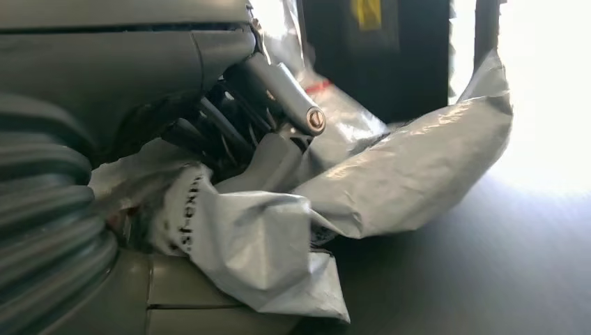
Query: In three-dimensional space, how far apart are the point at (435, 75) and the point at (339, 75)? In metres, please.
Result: 0.086 metres
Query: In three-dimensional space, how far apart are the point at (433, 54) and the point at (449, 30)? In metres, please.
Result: 0.022 metres
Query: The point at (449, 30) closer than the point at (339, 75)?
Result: yes
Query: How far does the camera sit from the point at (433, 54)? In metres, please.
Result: 0.258 metres
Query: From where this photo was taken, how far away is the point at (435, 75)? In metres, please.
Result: 0.262 metres
